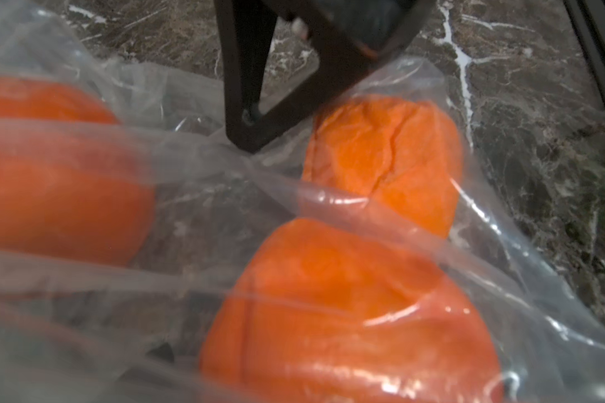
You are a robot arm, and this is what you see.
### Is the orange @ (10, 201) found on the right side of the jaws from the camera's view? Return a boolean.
false

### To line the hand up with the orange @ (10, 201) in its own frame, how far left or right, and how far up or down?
left: 93 millimeters, up: 50 millimeters

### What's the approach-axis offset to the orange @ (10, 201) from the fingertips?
16 millimeters

